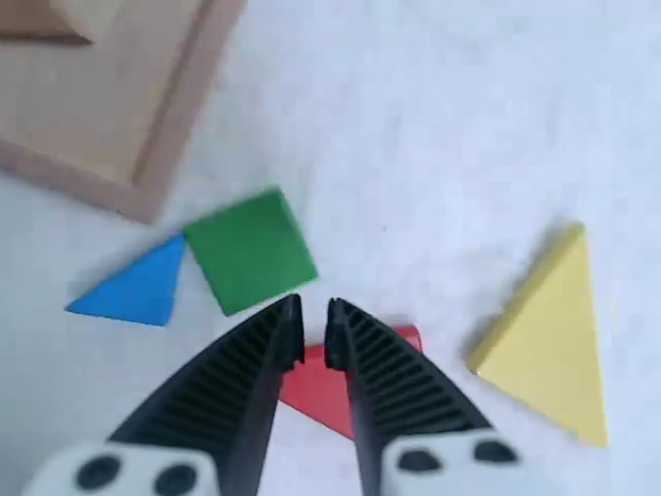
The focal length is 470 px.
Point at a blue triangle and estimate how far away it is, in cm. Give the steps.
Pixel: (129, 290)
Opposite edges: (123, 268), (158, 325)
Size in pixels = √((158 − 123)² + (325 − 268)²) = 67 px
Actual size ≈ 2.4 cm
Depth = focal length × actual size / size in pixels = 470 × 2.4 / 67 = 16.8 cm
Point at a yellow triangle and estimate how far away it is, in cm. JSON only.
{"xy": [547, 335], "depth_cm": 17.2}
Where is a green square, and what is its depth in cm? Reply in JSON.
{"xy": [250, 249], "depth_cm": 16.5}
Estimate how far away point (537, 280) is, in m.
0.171
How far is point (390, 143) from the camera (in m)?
0.165
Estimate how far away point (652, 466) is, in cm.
19.8
